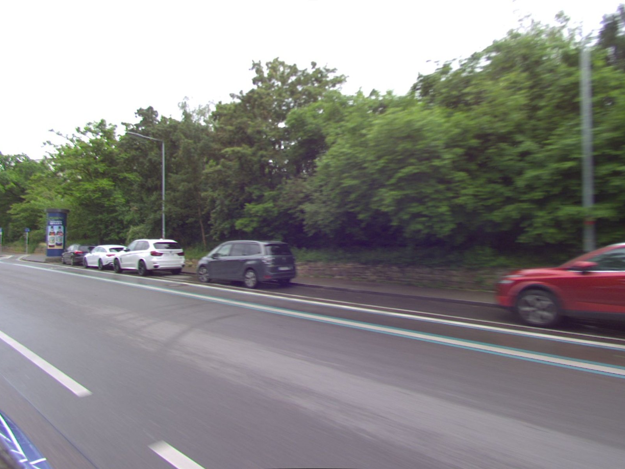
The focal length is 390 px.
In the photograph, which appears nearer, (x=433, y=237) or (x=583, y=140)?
(x=583, y=140)

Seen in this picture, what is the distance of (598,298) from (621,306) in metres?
0.34

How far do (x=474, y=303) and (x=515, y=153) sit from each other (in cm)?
452

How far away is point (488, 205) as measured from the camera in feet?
39.6

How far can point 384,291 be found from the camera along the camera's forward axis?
469 inches

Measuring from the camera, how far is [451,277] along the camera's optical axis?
41.7 feet

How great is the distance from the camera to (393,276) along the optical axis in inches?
557

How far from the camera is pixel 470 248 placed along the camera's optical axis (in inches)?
546

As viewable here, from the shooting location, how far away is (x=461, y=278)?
12.5m

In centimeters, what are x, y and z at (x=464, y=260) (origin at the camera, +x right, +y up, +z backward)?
(492, -82, -1257)

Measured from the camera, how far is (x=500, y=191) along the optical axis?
1139cm

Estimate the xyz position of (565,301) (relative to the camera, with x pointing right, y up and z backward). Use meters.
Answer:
(4.62, -1.18, -7.08)

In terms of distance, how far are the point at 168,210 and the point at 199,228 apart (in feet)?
12.7

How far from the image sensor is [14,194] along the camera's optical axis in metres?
62.9

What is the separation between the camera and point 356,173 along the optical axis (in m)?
14.0

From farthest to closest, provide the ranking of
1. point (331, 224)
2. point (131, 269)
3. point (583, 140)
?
point (131, 269) > point (331, 224) > point (583, 140)

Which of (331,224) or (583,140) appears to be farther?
(331,224)

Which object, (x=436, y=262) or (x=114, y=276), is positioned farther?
(x=114, y=276)

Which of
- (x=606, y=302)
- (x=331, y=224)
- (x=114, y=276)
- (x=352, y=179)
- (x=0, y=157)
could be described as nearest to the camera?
(x=606, y=302)

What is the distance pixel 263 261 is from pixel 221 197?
27.2ft

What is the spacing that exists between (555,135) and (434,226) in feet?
13.0

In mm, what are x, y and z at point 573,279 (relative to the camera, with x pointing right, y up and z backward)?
(4708, -790, -7004)

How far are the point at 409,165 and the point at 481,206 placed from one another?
10.5 ft
